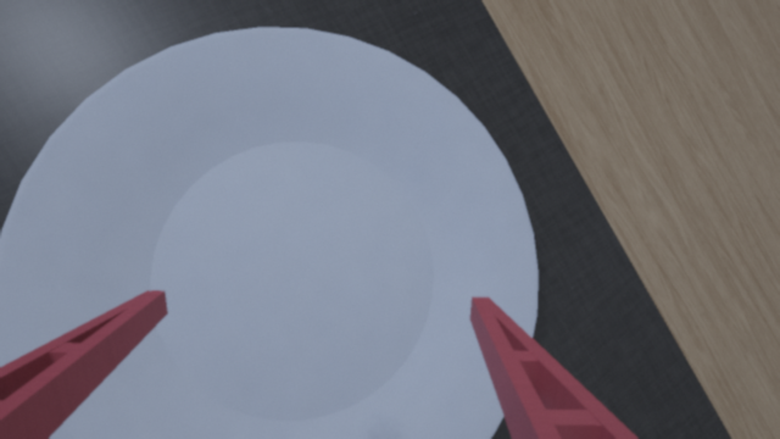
**Question:** What side-to-side motion aligns the claw with the plate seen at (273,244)? In inches, please. Reply in plain English.
**Answer:** The left-right offset of the plate with respect to the end effector is 1.8 in to the left.

**Question:** What side-to-side motion aligns the claw with point (516,206)? In inches, please. Reply in plain English.
**Answer:** The left-right offset of point (516,206) with respect to the end effector is 3.6 in to the right.

**Question:** What side-to-side motion aligns the claw with point (162,383)? In inches, please. Reply in plain English.
**Answer:** The left-right offset of point (162,383) with respect to the end effector is 3.7 in to the left.

**Question:** How far must I push the gripper forward so the fingertips line up with the plate? In inches, please. Reply in plain English.
**Answer:** Depth-wise, along the approach, the plate lies in front of the fingers by 4.8 in.

